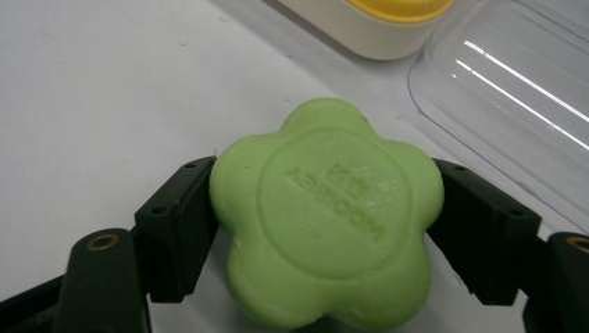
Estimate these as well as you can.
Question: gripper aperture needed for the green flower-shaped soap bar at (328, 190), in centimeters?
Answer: 5.1 cm.

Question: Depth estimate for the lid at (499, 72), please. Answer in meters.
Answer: 0.136 m.

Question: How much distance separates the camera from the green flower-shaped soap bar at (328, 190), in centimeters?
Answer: 6.5 cm.

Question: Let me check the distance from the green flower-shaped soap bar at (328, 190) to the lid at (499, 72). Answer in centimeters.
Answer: 12.2 cm.

